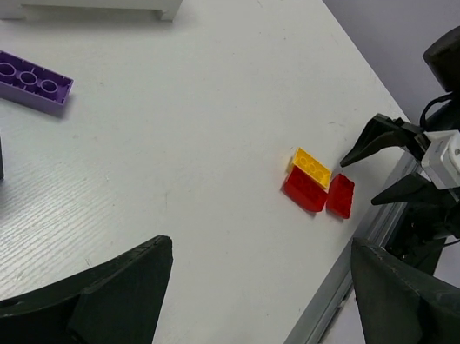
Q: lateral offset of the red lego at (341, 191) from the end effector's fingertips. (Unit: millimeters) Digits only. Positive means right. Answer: 104
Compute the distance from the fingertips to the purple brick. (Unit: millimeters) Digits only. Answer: 282
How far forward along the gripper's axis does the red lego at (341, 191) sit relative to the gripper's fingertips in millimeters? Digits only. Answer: 249
